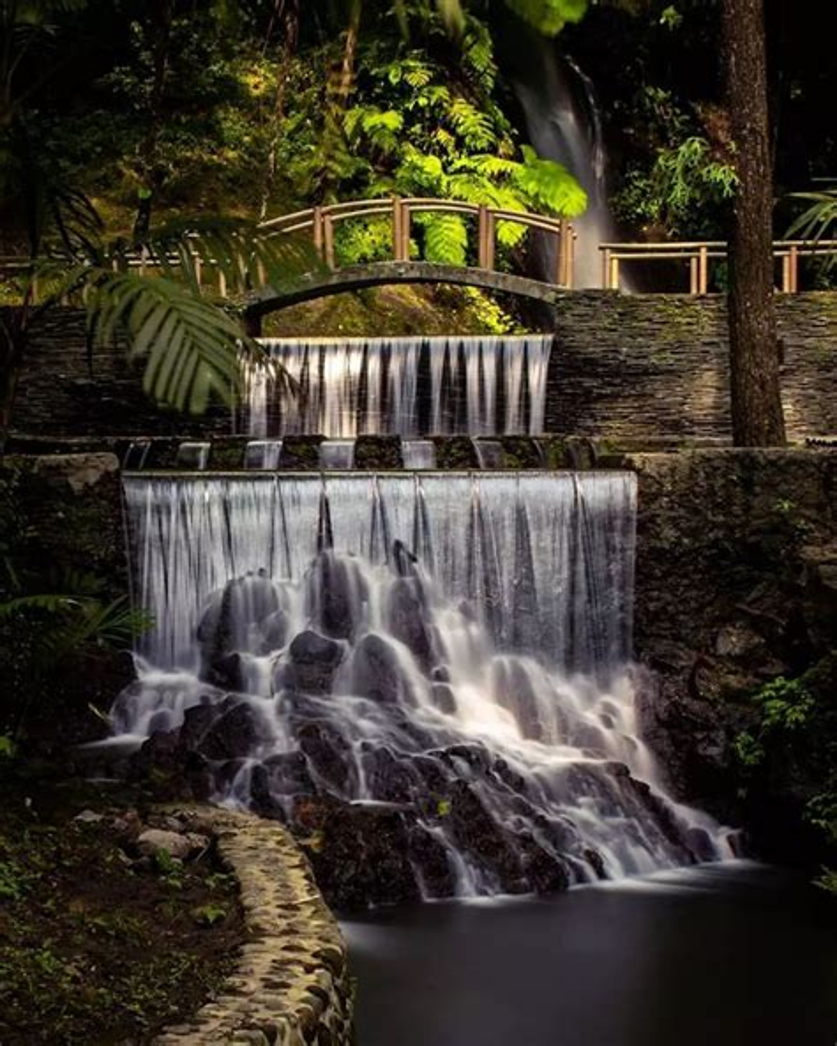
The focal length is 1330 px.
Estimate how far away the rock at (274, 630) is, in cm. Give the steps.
Edges: (276, 612), (274, 650)
Real size ≈ 28.8 cm
Size in the image = √((276 − 274)² + (650 − 612)²) = 38 px
Depth = focal length × real size / size in the image = 1330 × 28.8 / 38 = 1008.0 cm
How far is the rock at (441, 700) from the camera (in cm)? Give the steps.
Edges: (438, 683), (447, 714)
Real size ≈ 24.0 cm
Size in the image = √((447 − 438)² + (714 − 683)²) = 32 px
Depth = focal length × real size / size in the image = 1330 × 24.0 / 32 = 997.5 cm
